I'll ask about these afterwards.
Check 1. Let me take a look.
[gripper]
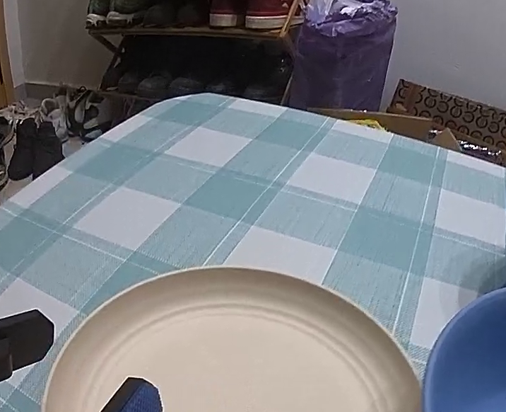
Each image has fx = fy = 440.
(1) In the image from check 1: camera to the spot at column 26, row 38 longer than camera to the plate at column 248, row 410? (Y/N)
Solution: Y.
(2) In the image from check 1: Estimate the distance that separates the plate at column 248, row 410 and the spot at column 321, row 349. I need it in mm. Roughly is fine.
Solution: 60mm.
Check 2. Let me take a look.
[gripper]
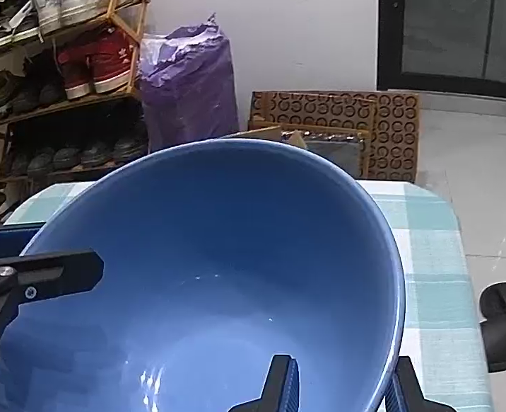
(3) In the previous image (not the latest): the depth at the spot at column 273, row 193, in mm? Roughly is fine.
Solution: 420mm.
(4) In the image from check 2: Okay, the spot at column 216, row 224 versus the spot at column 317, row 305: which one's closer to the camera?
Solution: The spot at column 317, row 305.
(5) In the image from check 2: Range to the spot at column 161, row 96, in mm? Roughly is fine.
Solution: 1005mm.
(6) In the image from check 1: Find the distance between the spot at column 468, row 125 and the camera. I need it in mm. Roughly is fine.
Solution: 1068mm.
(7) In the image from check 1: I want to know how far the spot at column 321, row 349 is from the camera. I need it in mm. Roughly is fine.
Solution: 252mm.
